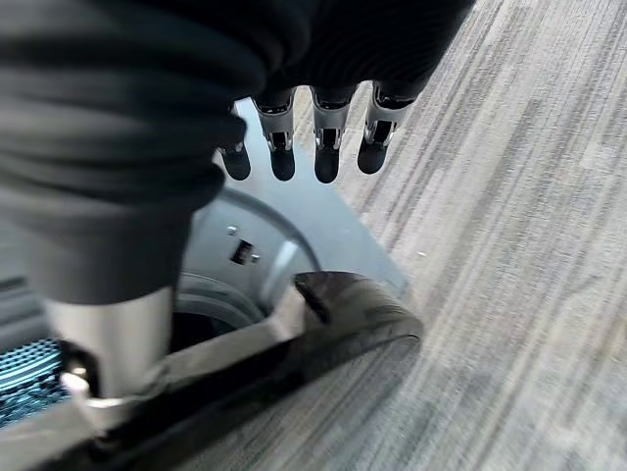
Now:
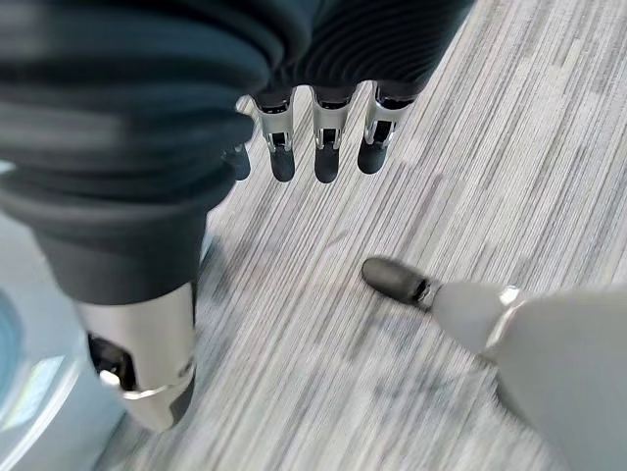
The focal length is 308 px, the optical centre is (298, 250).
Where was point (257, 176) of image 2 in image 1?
[452, 212]
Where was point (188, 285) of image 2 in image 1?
on the gripper
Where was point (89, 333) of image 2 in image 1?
on the gripper
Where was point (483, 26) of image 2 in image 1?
out of view
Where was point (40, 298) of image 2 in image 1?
hidden
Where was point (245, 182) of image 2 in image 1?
[437, 219]
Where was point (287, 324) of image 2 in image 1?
[511, 395]
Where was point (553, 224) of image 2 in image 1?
out of view
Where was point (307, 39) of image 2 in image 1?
on the gripper
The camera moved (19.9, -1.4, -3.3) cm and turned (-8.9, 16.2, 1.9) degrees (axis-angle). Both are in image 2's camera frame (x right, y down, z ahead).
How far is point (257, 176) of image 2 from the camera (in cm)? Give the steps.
Match in image 1: (452, 212)
Lens distortion: small
With the camera's turn undone = (452, 212) rotated by (8.9, -16.2, -1.9) degrees = (355, 164)
Disparity in x = 355 - 257 = 98 px
Pixels from centre = 355 - 298 = 57 px
Depth = (focal length * move right - pixels from centre * move ahead) / disparity = (308 * 19.9 - 57 * (-3.3)) / 98 = (6129.2 - (-188.1)) / 98 = 6317.3 / 98 = 64.5 cm
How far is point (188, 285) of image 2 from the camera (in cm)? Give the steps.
Match in image 1: it moves with the camera, so can't triangulate
Depth by eye ≈ 7.2 cm
